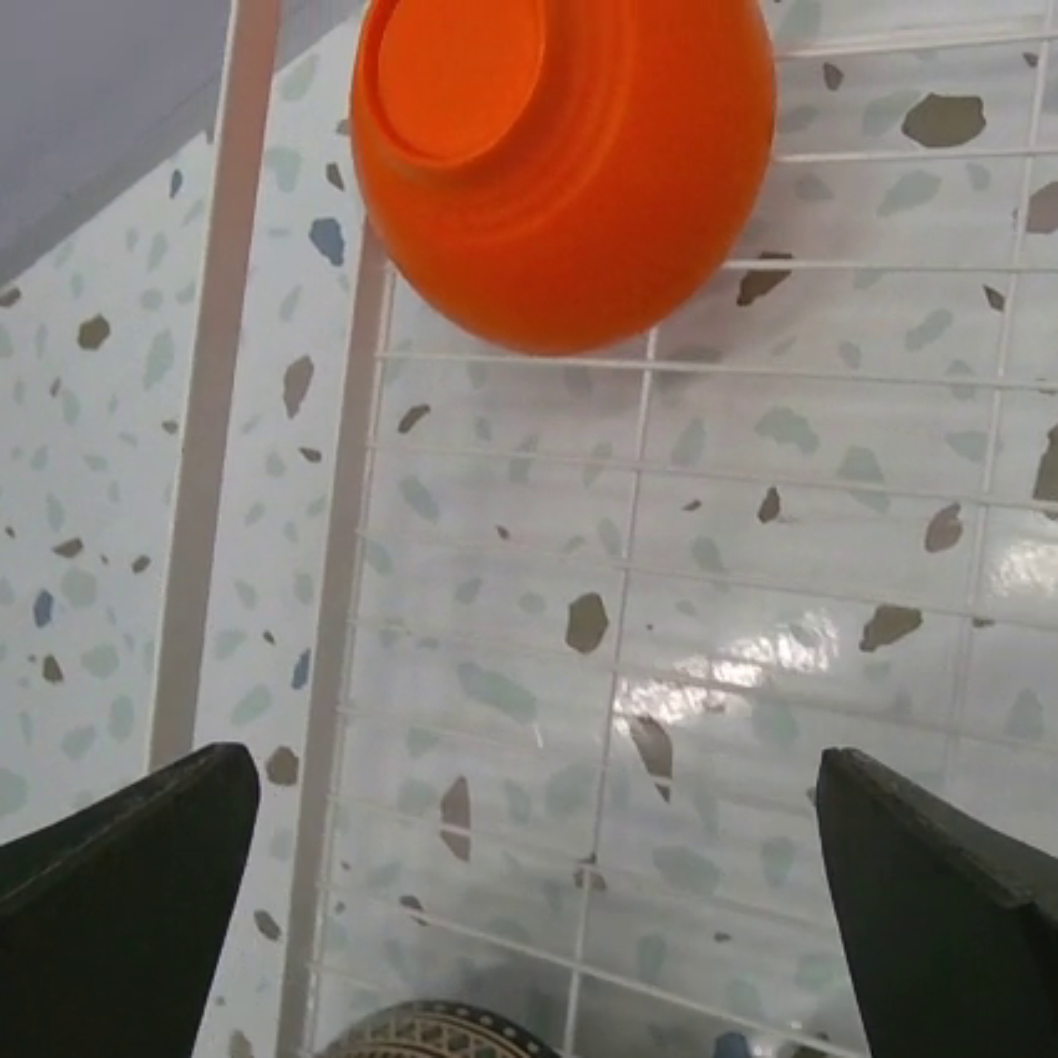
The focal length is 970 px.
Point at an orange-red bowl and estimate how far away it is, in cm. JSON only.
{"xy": [563, 155], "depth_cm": 20.5}
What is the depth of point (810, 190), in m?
0.277
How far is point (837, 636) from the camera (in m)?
0.272
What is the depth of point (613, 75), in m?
0.200
